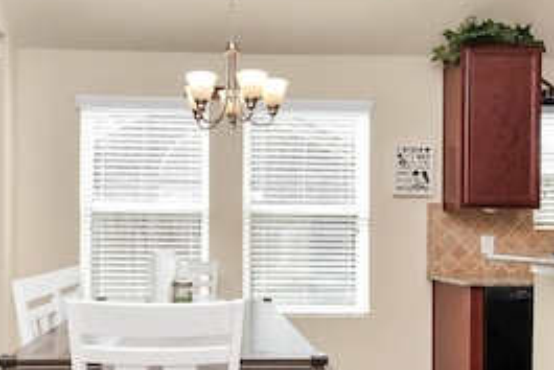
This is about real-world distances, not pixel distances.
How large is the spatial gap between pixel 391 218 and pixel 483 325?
939 millimetres

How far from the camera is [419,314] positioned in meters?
4.26

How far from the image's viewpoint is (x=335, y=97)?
4.30m

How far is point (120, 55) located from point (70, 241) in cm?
129

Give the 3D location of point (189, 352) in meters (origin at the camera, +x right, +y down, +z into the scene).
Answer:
(-0.23, 0.43, 1.55)

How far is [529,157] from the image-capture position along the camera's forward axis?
13.1ft

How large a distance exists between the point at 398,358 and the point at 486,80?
74.4 inches

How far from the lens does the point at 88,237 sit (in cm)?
406

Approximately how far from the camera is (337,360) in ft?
13.7

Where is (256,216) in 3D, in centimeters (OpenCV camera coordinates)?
(-15, 22, 420)

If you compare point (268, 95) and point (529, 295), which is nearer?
point (268, 95)

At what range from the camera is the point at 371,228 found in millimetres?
4253

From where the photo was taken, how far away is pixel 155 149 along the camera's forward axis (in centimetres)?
413

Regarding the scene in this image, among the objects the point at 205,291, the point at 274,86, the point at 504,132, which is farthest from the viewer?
the point at 504,132

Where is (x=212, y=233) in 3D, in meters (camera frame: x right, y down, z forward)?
(-0.45, 0.33, 4.14)

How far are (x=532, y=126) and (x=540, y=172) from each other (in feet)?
1.00

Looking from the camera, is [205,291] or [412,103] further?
[412,103]

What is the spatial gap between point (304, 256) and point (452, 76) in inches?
59.6

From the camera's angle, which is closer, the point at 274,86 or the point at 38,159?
the point at 274,86

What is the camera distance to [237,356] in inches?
62.9

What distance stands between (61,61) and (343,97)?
6.28 ft

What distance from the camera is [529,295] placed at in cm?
368

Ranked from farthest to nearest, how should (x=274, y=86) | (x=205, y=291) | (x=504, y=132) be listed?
1. (x=504, y=132)
2. (x=205, y=291)
3. (x=274, y=86)
